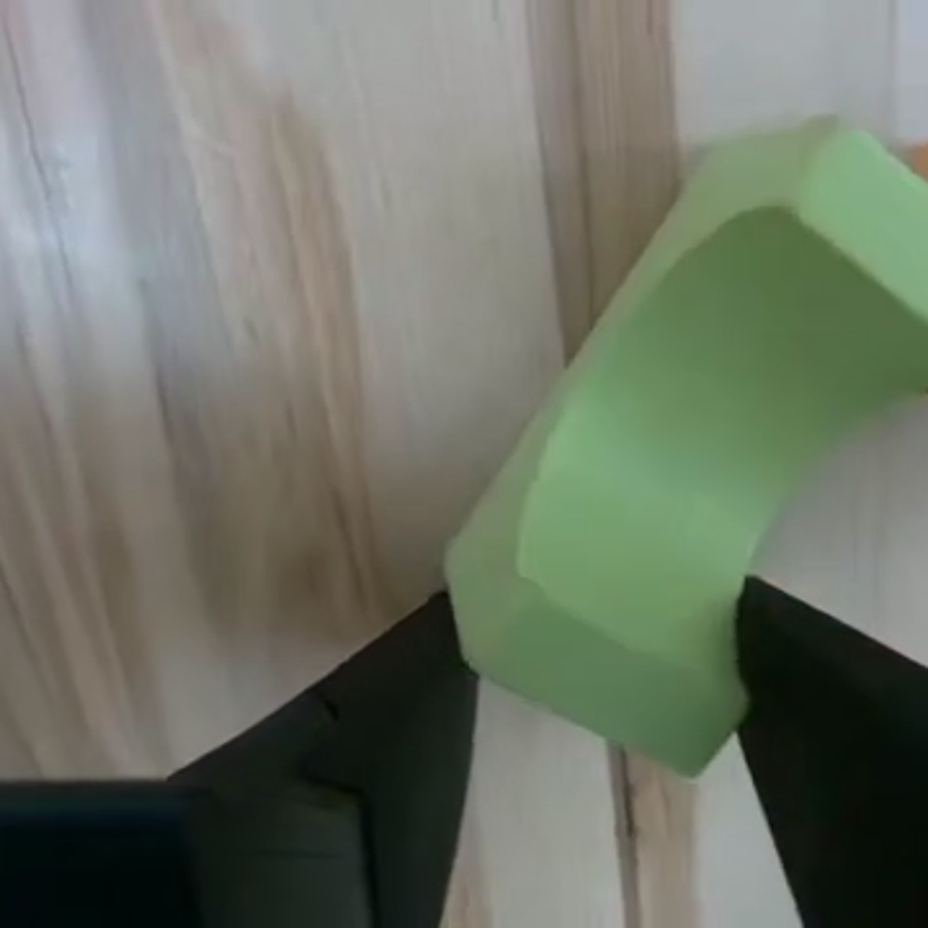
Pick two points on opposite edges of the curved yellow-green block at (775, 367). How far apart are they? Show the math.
Physical size ~ 6.1 cm
Endpoints: (527, 697), (918, 179)
Size in pixels = sqrt((918 - 527)**2 + (697 - 179)**2) = 649 px
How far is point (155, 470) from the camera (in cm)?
9.7
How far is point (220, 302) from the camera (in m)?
0.094
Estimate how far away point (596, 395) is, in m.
0.086
